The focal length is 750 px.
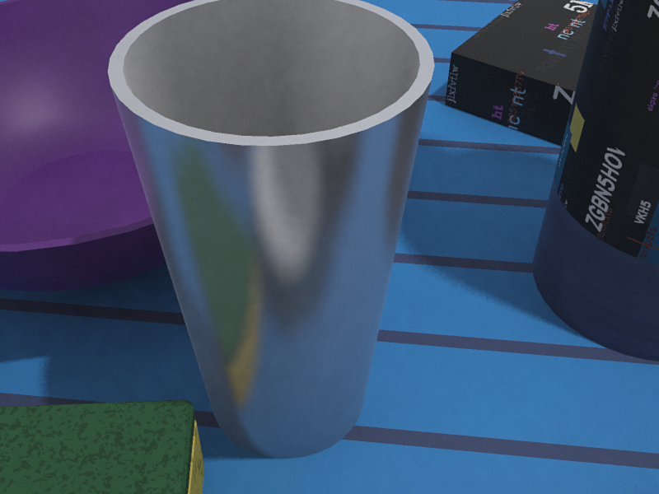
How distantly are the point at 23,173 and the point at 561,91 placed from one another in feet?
0.75

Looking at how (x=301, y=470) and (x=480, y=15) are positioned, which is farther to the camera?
(x=480, y=15)

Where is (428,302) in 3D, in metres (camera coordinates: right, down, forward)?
(0.035, 0.020, 0.265)

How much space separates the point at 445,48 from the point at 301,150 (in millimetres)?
296

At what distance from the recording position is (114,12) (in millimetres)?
331

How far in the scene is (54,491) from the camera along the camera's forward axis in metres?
0.18

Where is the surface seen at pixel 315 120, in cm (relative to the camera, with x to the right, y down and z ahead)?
(-0.4, -3.4, 20.1)

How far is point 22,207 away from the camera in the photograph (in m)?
0.30

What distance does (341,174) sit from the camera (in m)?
0.14

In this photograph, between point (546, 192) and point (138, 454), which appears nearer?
point (138, 454)

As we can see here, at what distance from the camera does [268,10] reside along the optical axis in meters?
0.18

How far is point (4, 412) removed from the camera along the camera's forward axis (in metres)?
0.19

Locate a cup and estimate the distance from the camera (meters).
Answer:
[279, 205], 0.145 meters

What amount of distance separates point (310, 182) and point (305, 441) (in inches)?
3.83

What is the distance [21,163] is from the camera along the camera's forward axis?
0.32 meters

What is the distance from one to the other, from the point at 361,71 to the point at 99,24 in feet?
0.63

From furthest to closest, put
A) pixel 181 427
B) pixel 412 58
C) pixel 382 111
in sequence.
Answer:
pixel 181 427
pixel 412 58
pixel 382 111

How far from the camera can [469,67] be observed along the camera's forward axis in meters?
0.34
